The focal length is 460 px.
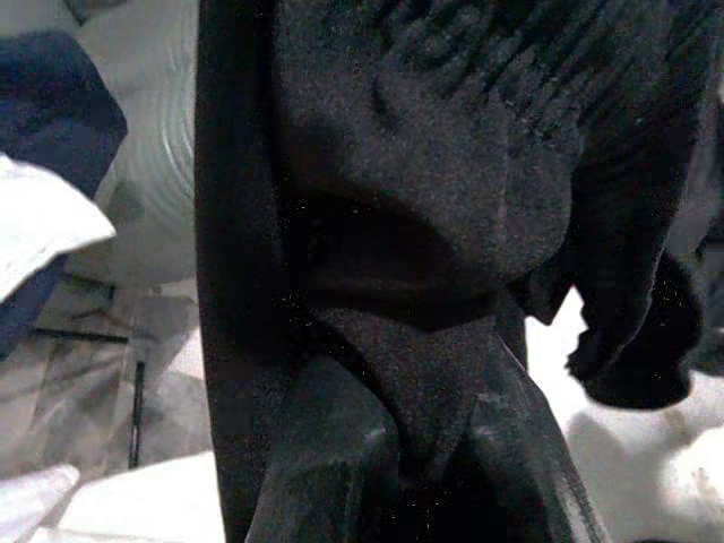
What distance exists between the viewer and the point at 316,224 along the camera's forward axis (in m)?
0.076

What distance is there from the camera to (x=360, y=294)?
0.069 m

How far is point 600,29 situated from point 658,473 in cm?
73.4

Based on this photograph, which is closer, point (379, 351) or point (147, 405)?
point (379, 351)

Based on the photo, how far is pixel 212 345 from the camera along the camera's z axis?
82mm

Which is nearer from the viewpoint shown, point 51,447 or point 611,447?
point 611,447

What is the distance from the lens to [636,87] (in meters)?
0.071

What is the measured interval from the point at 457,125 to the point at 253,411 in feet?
0.204

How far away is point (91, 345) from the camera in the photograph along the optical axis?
1111 millimetres

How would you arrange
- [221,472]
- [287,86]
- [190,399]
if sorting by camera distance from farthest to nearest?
[190,399], [221,472], [287,86]

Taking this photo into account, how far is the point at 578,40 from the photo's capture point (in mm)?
62

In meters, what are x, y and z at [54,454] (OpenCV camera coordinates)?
(-0.723, 0.421, 1.050)

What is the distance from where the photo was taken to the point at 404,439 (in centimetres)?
6.0

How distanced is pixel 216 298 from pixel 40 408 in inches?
52.48

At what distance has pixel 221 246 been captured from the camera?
7.6 cm

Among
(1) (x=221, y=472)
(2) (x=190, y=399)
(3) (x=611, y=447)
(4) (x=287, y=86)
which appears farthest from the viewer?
(2) (x=190, y=399)

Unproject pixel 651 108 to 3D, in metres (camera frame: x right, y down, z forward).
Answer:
(0.048, -0.028, 0.076)

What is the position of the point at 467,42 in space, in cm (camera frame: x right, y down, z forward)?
(1.3, -3.0, 6.0)

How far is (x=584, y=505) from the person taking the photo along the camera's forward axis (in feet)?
0.179

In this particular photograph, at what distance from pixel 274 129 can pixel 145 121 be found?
2.199 ft

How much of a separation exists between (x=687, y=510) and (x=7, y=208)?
2.839ft

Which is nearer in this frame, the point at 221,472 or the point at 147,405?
the point at 221,472
